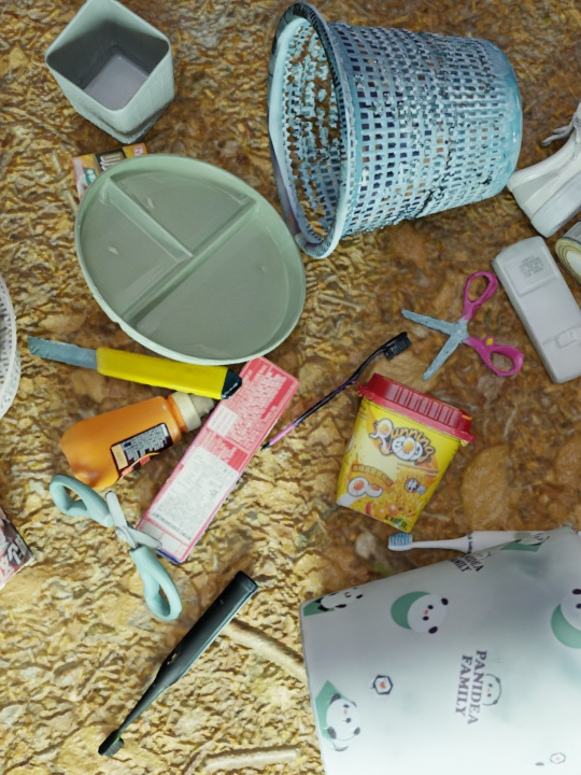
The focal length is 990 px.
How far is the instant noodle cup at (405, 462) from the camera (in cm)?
93.9
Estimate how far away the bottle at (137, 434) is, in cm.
94.5
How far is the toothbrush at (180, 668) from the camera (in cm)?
93.7
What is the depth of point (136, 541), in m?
0.906
